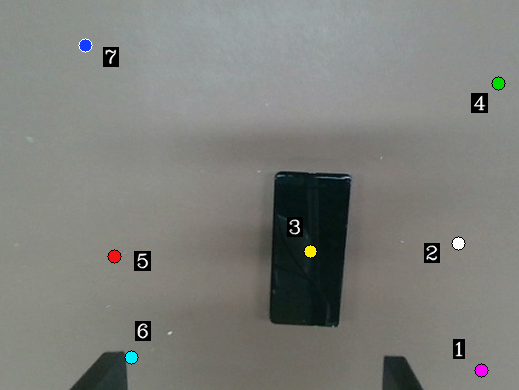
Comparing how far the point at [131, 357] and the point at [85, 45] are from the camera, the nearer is the point at [85, 45].
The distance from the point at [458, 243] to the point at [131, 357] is 363 mm.
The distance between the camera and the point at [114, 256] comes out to 443 mm.
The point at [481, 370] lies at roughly 454 mm from the camera.
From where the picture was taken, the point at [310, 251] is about 423 mm away.
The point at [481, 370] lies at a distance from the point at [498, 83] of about 303 mm.
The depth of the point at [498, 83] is 380 mm.
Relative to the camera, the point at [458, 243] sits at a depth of 420 mm.
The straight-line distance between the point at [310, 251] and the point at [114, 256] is 195 mm.
